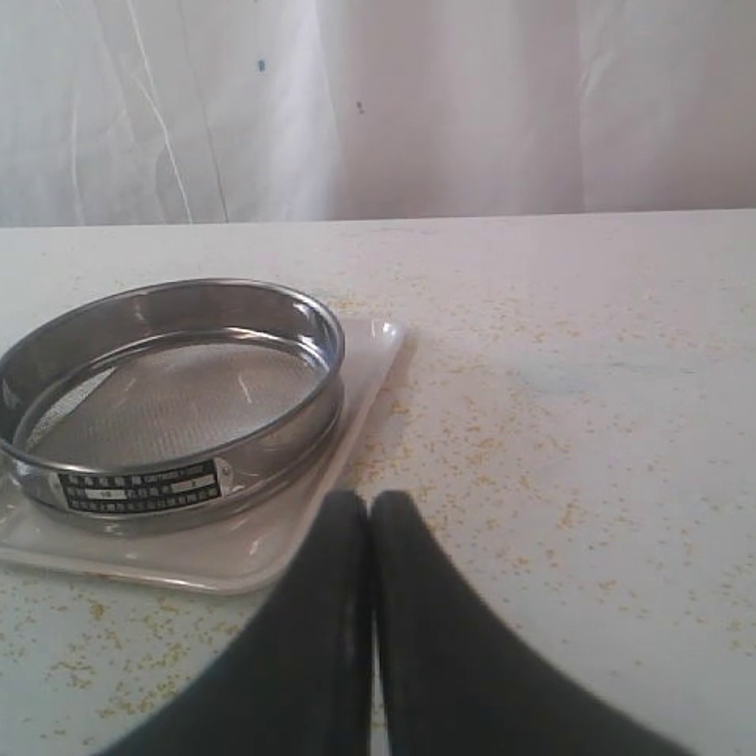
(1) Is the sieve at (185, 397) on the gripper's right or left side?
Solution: left
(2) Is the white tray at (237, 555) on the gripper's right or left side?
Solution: left
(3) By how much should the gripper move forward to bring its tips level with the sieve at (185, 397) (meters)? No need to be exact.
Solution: 0.36 m
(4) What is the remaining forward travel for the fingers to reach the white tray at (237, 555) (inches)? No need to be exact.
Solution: 9 in
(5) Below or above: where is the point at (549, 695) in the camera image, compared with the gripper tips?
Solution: below
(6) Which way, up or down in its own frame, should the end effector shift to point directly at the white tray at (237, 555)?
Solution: down
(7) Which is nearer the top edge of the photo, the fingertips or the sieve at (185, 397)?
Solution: the sieve at (185, 397)
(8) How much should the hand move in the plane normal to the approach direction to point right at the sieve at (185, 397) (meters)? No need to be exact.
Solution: left by 0.11 m and down by 0.13 m
